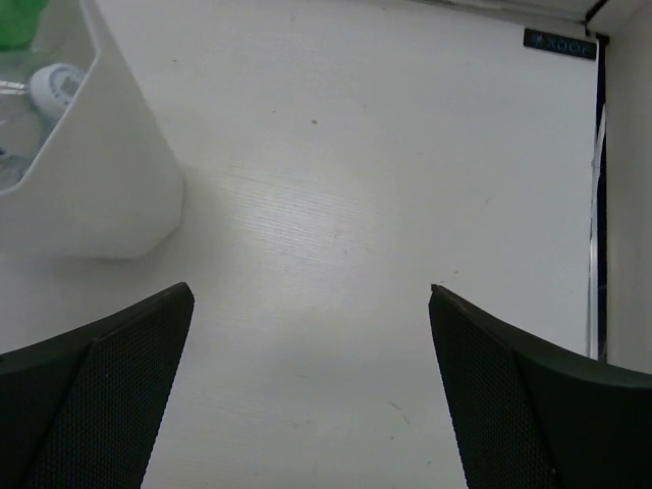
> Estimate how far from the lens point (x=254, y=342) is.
approx. 18.7 inches
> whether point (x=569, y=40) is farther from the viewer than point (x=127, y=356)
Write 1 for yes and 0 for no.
1
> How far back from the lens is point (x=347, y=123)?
approx. 21.1 inches
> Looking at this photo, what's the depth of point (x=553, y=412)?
approx. 2.7 inches
